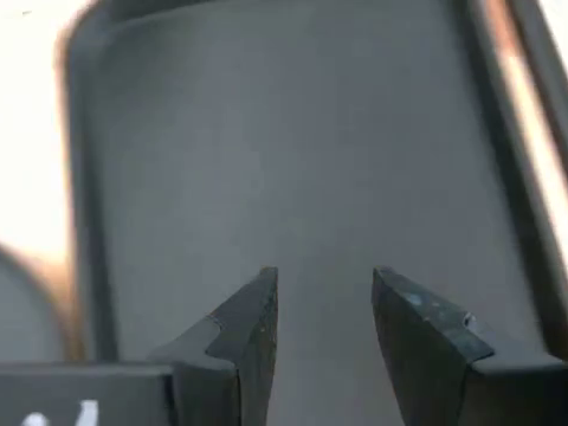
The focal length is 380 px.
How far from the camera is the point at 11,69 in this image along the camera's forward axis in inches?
14.57

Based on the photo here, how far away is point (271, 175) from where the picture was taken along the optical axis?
32.5cm

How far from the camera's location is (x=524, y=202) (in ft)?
0.991

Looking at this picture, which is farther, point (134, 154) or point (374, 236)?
point (134, 154)

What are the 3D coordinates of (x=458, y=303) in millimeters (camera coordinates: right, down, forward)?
(138, 71, 296)

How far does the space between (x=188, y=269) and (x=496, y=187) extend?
0.861 feet

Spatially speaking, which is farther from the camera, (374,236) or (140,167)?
(140,167)

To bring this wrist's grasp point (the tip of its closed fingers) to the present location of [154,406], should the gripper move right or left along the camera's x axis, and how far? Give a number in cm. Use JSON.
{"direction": "left", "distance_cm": 2.6}

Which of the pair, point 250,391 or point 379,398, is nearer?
point 250,391

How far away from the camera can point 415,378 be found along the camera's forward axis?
0.076 metres

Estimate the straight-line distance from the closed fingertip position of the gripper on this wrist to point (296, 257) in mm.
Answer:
203

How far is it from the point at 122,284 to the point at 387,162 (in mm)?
244

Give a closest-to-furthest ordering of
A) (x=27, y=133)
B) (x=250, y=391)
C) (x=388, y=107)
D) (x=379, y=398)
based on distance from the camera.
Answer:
(x=250, y=391), (x=379, y=398), (x=388, y=107), (x=27, y=133)

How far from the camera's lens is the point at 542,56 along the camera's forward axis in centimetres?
30.1

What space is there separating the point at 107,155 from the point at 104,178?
2.1 centimetres

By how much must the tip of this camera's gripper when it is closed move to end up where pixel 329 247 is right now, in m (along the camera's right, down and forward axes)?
(0.024, 0.009, 0.201)

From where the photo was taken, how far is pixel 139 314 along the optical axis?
0.316 m

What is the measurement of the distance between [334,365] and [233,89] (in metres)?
0.248

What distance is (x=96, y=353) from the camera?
11.51 inches

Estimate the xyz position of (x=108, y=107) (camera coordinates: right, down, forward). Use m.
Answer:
(-0.158, -0.096, 0.349)

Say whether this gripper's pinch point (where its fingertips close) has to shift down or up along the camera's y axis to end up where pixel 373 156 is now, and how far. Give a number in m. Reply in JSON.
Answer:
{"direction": "up", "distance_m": 0.066}

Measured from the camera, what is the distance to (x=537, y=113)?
30.3 centimetres

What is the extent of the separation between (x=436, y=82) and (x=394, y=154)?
0.074 m

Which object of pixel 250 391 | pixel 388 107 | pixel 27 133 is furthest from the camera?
pixel 27 133

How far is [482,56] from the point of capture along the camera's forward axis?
31.6 centimetres

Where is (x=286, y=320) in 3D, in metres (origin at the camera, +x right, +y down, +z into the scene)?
(0.003, 0.085, 0.304)

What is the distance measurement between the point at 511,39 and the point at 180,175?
0.996 ft
